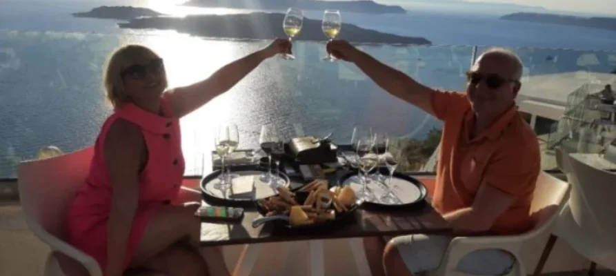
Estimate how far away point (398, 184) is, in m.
2.055
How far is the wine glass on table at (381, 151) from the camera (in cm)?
219.7
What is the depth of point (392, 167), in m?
2.135
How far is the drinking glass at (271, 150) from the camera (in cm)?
222.1
